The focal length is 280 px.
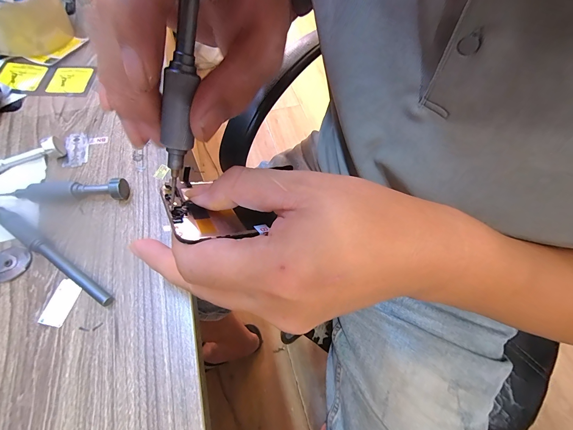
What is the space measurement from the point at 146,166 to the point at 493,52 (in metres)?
0.28

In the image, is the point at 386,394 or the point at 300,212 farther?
the point at 386,394

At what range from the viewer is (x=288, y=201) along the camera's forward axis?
140mm

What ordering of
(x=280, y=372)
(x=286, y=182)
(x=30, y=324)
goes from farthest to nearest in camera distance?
1. (x=280, y=372)
2. (x=30, y=324)
3. (x=286, y=182)

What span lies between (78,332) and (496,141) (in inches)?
12.32

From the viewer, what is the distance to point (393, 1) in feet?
0.68

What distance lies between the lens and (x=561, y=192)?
16.0cm

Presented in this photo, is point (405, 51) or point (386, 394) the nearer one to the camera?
point (405, 51)

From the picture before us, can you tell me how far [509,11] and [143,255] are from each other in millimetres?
248

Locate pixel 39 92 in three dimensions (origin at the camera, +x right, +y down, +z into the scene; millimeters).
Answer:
(-263, -130, 297)

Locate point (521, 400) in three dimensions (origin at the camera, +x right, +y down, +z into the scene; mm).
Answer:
(326, 256, 386)

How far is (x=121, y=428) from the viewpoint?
0.17 m

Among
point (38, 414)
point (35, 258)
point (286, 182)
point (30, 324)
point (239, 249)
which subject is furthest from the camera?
point (35, 258)

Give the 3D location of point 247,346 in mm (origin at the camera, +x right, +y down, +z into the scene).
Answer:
(-118, 396, 844)

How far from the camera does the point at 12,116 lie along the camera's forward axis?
282 millimetres

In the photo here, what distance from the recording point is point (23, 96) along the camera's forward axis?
11.59 inches

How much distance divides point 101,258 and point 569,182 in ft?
1.02

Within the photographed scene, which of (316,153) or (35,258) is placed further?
(316,153)

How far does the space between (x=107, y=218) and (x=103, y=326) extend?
0.284ft

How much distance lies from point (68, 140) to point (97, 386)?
0.721 ft

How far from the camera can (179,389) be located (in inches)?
6.96

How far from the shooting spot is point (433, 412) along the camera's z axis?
29.7 cm

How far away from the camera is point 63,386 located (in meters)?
0.18
